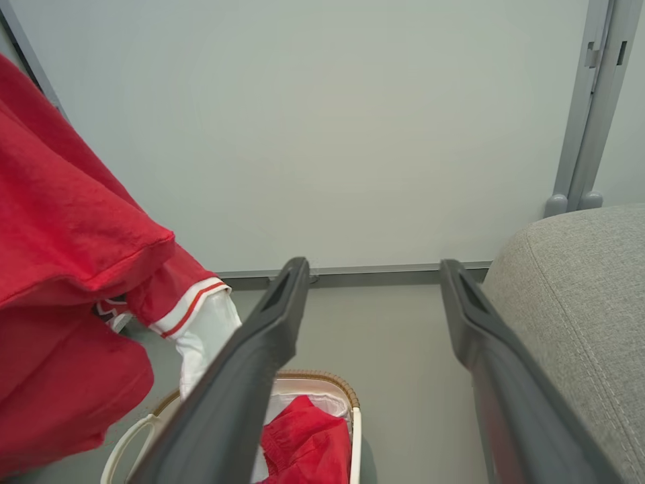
[INFO] the point at column 263, row 39 depth: 55 cm.
[INFO] the point at column 397, row 378 distance from lens: 59 cm.
[INFO] the point at column 381, row 118 depth (from camera): 58 cm.
[INFO] 3D dist the point at column 349, row 108 to the point at column 381, row 118: 6 cm.
[INFO] closer to viewer the point at column 357, row 249 vs the point at column 463, row 97: The point at column 463, row 97.
[INFO] viewer distance to the point at column 349, row 108: 58 cm.
